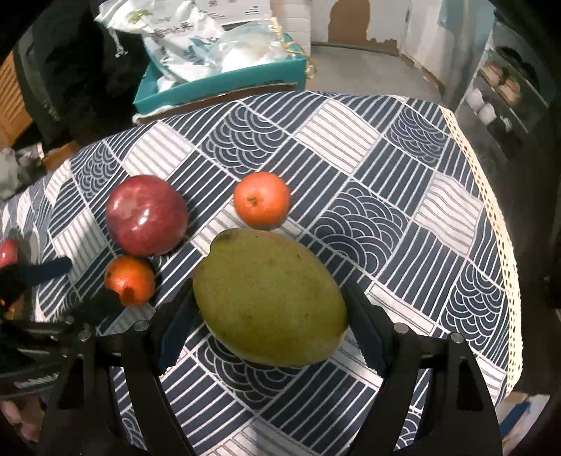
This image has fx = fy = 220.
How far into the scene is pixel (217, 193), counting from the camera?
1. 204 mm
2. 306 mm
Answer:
1.
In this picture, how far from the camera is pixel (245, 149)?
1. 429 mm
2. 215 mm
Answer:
2.
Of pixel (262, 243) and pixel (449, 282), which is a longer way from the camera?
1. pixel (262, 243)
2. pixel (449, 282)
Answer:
2.
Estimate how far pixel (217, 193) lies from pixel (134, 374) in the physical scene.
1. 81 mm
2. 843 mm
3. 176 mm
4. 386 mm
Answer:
3.
